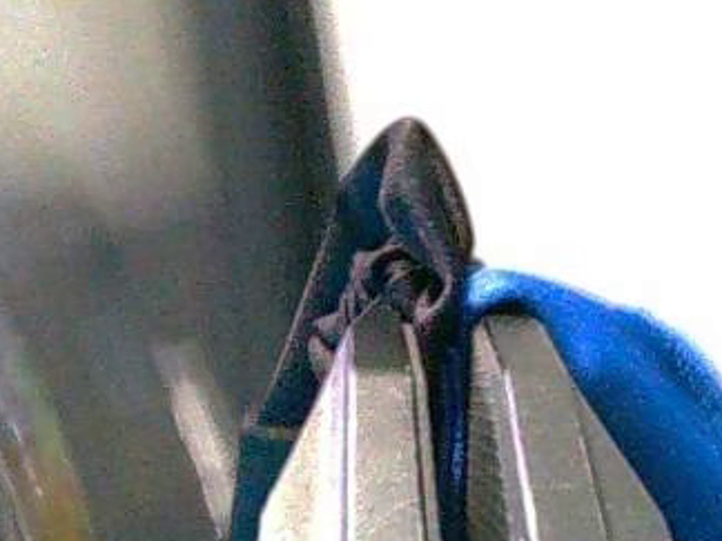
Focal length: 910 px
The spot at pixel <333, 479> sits 7.6 centimetres from the camera.
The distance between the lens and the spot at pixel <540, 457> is 7.8 centimetres.
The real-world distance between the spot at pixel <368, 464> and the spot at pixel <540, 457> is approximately 1.5 centimetres.
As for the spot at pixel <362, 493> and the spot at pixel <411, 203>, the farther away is the spot at pixel <411, 203>.
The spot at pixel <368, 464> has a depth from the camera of 7.6 centimetres.
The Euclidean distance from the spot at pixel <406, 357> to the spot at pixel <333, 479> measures 1.8 centimetres.
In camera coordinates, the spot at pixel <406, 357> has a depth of 9.0 centimetres.
